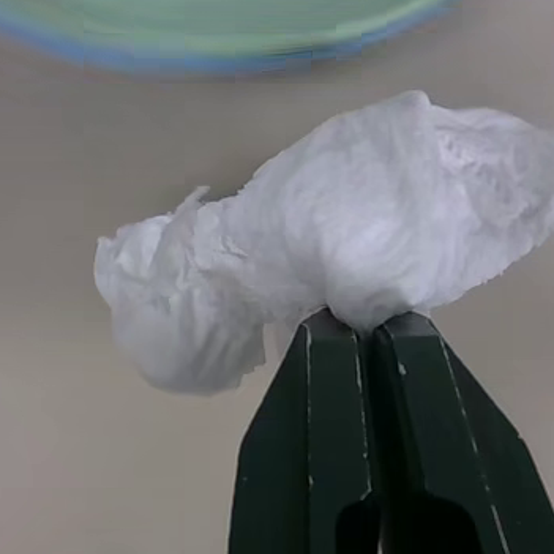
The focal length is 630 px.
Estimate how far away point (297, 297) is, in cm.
9.5
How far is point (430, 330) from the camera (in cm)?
8.1
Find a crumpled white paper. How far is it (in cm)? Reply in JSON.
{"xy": [357, 221], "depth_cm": 8.8}
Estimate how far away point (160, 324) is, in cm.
10.0
